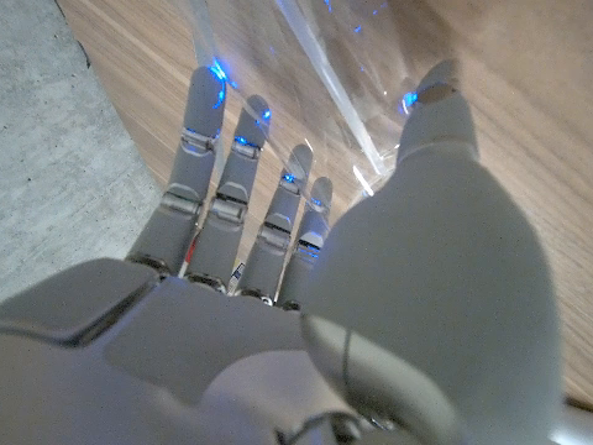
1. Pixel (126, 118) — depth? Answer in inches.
Roughly 17.4 inches.
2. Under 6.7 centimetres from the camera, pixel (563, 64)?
no
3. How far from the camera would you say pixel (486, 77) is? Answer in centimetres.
11.5 centimetres, roughly.
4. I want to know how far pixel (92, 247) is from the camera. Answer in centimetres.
60.7 centimetres or so.
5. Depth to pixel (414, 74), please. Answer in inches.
5.0 inches, roughly.
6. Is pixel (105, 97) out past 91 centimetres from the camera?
no
